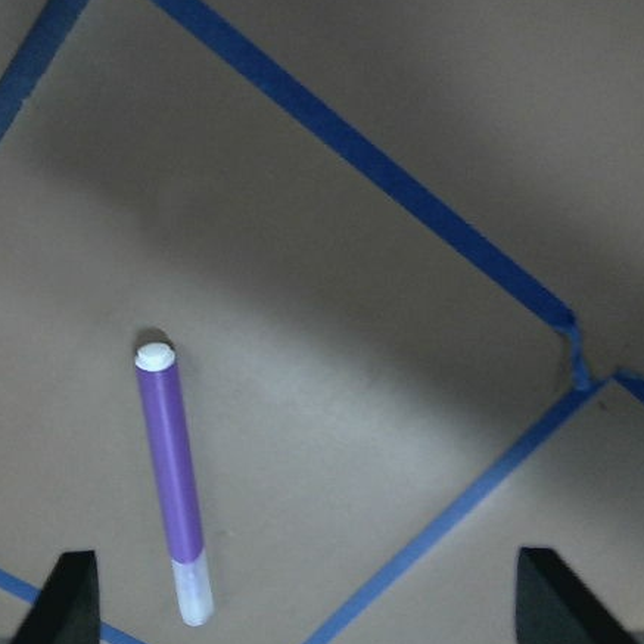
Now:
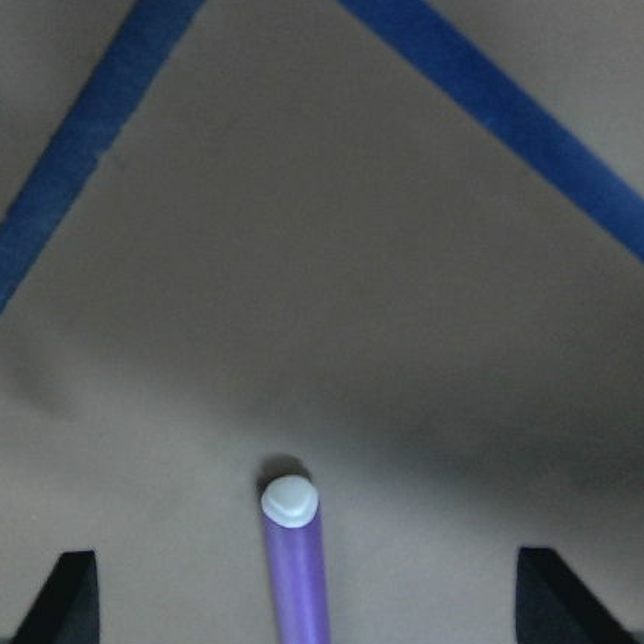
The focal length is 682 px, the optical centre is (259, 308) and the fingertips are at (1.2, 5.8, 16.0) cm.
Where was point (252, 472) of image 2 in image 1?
[129, 340]
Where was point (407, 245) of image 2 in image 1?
[223, 165]
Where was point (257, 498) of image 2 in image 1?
[132, 358]
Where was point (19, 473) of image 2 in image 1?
out of view
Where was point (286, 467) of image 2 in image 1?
[151, 337]
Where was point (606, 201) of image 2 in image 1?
[346, 142]
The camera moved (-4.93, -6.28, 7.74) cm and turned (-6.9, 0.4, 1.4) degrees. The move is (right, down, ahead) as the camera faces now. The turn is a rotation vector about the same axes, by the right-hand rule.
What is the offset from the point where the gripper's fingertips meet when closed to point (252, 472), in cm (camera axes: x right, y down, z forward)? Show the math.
Same point in image 1: (129, 340)
Lens distortion: small
Without the rotation = (129, 340) rotated by (6.9, -0.4, -1.4) degrees = (124, 261)
Shift in y = 261 - 472 = -211 px
Pixels from centre = 261 - 308 = -47 px
Depth = (focal length * move down - pixels from centre * move ahead) / shift = (682 * (-6.28) - (-47) * 7.74) / (-211) = (-4282.96 - (-363.78)) / (-211) = -3919.18 / (-211) = 18.6 cm
Right of the camera = (x - centre x) * depth / focal length = (252 - 259) * 18.6 / 682 = -0.2 cm
Down from the camera = (y - centre y) * depth / focal length = (472 - 308) * 18.6 / 682 = 4.5 cm
Offset = (right, down, depth) - fingertips = (-0.2, 4.5, 18.6) - (1.2, 5.8, 16.0) = (-1.4, -1.3, 2.6) cm
Between the fingers? no
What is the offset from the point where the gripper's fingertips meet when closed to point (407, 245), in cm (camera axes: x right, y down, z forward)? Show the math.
Same point in image 1: (223, 165)
Lens distortion: small
Without the rotation = (223, 165) rotated by (6.9, -0.4, -1.4) degrees = (212, 78)
Shift in x = 212 - 407 = -195 px
Pixels from centre = 212 - 259 = -47 px
Depth = (focal length * move right - pixels from centre * move ahead) / shift = (682 * (-4.93) - (-47) * 7.74) / (-195) = (-3362.26 - (-363.78)) / (-195) = -2998.48 / (-195) = 15.4 cm
Right of the camera = (x - centre x) * depth / focal length = (407 - 259) * 15.4 / 682 = 3.3 cm
Down from the camera = (y - centre y) * depth / focal length = (245 - 308) * 15.4 / 682 = -1.4 cm
Offset = (right, down, depth) - fingertips = (3.3, -1.4, 15.4) - (1.2, 5.8, 16.0) = (2.1, -7.2, -0.6) cm
Between the fingers? no
